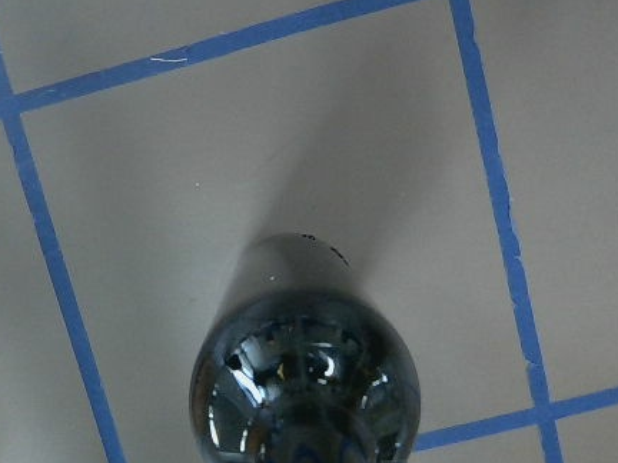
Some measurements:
> Where along the depth axis is the surface at (39, 13), counting from the camera?
13.6 inches
> The surface at (273, 370) and the surface at (435, 307): how much farther off is the second one?
7.1 inches
> Length of the straight line joining the surface at (318, 9) and the surface at (39, 13)?
5.8 inches
> I'd like the distance from the camera to the surface at (318, 9).
13.8 inches
> Range to the surface at (437, 229)?
14.4 inches
> In the actual world, the surface at (243, 83) is how far from the surface at (273, 370)?
8.0 inches
